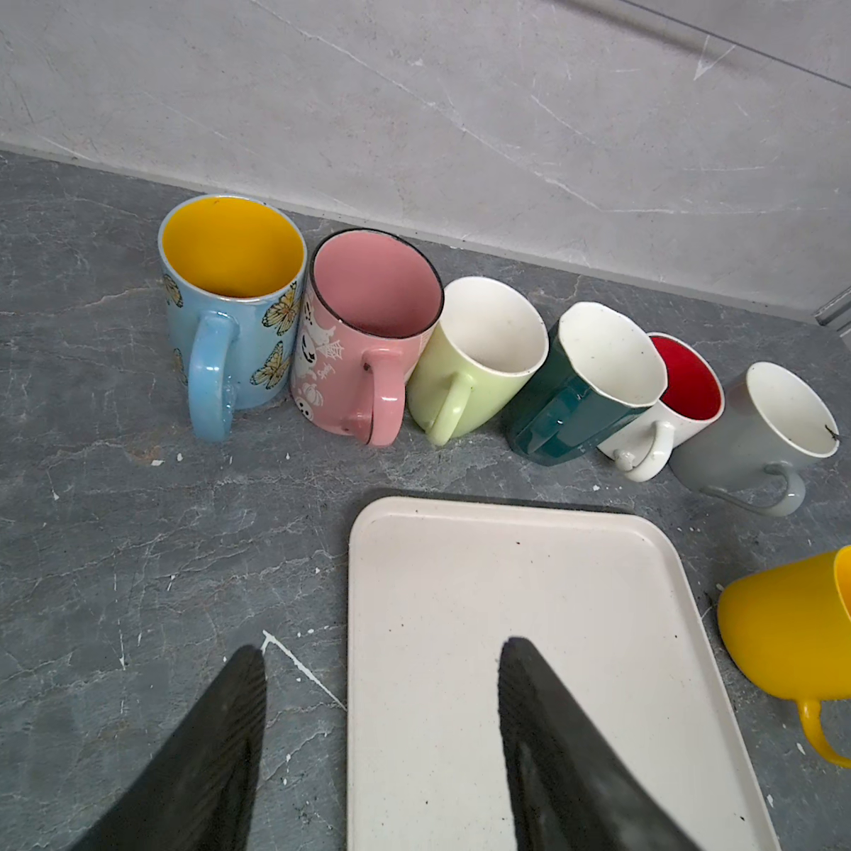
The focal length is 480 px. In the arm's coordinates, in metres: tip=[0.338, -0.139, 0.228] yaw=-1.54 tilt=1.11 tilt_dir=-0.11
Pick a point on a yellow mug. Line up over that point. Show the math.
Yellow mug: pixel (839, 641)
Where the gripper would land: (275, 741)
Gap right in the image ≈ 0.330 m
Gap up in the image ≈ 0.046 m
Image right, in the arm's axes = (cos(yaw), sin(yaw)) = (cos(-1.54), sin(-1.54)) = (0.031, -1.000)
Image up, in the arm's axes = (-sin(yaw), cos(yaw)) = (1.000, 0.031)
Move = gap right × image right + gap up × image up = 0.330 × (0.031, -1.000) + 0.046 × (1.000, 0.031) = (0.056, -0.329) m
Goal = tip + move = (0.338, -0.139) + (0.056, -0.329) = (0.394, -0.468) m
Length of the move = √(0.056² + (-0.329)²) = 0.334 m
Lined up before the move (within 0.02 m)? 0.334 ≥ 0.02, so no
